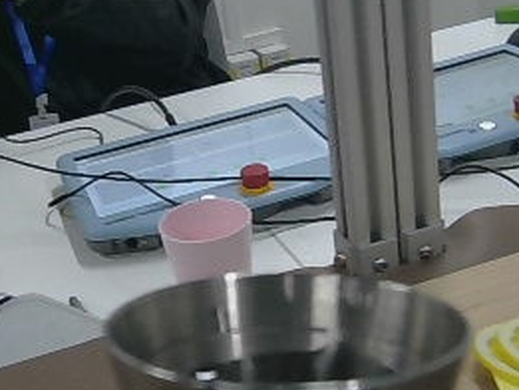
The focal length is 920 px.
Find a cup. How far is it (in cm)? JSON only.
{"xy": [203, 233], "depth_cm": 77.9}
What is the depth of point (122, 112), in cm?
126.2
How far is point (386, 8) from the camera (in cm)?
52.8
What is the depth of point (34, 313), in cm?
73.8
